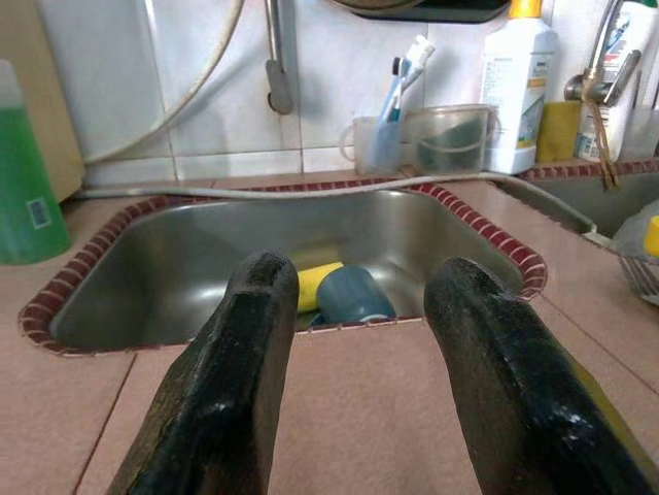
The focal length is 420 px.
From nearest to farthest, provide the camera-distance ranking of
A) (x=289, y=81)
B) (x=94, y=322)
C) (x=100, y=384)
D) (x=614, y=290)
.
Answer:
(x=100, y=384) → (x=614, y=290) → (x=94, y=322) → (x=289, y=81)

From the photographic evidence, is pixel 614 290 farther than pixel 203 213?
No

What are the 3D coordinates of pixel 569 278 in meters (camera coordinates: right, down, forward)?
(0.187, 0.027, 0.327)

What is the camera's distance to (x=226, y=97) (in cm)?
58.3

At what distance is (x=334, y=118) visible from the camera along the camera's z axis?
621 mm

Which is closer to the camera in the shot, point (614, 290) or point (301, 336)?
point (301, 336)

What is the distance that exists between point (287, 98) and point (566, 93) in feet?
1.476

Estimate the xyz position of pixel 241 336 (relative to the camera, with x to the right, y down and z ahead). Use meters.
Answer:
(-0.015, 0.015, 0.066)

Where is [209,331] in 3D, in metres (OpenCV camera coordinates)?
(-0.020, 0.014, 0.069)

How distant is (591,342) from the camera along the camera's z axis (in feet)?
0.837

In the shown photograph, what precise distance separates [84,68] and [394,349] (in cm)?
54.7

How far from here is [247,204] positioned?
1.841 ft

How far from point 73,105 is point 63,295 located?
33.8 cm

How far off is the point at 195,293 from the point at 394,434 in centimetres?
43.6

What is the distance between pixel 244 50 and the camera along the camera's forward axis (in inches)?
22.13

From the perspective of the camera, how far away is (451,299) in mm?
91

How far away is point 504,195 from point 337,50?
304 millimetres

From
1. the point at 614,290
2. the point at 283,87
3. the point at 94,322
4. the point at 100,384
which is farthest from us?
the point at 283,87

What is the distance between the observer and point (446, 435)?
197mm

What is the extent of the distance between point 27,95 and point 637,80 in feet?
2.573

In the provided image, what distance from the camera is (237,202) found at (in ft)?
1.834

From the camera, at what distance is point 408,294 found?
58.2cm

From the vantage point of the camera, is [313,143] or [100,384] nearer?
[100,384]
